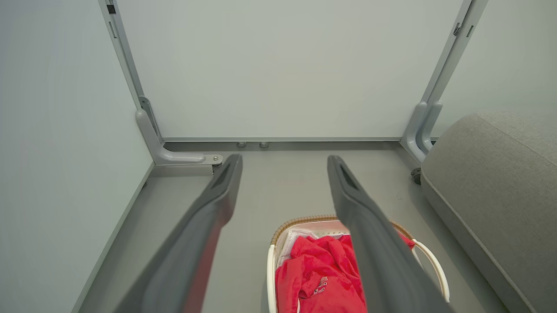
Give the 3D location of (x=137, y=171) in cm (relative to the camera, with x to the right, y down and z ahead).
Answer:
(-38.7, 6.2, 57.0)

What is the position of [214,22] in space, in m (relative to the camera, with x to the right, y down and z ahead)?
(-0.173, -0.342, 0.562)

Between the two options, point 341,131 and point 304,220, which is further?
point 341,131

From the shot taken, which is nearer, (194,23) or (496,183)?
(496,183)

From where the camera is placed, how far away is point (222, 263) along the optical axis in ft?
1.68

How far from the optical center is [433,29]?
2.052 feet

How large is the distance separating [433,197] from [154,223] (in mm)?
801

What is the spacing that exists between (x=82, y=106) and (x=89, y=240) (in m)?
0.26

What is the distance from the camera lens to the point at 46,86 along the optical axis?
1.004ft

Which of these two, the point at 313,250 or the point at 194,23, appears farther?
the point at 194,23

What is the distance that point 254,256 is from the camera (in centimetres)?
52.9

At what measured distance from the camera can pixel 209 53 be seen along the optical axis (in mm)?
607

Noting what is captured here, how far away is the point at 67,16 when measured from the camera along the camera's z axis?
335mm

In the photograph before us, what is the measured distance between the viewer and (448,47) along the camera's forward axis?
664 millimetres

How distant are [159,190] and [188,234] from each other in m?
0.72

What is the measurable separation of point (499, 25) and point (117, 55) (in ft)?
3.61

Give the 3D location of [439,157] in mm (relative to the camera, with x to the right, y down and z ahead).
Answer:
(446, 24, 579)

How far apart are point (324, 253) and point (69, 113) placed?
0.54 m

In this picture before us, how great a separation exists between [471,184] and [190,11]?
0.82 meters

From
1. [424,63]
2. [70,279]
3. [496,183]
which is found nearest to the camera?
[70,279]

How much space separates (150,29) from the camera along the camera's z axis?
1.823 feet

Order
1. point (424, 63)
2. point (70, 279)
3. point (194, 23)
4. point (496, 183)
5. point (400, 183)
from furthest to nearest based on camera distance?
point (400, 183) > point (424, 63) > point (194, 23) > point (496, 183) > point (70, 279)

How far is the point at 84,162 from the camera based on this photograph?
387 mm
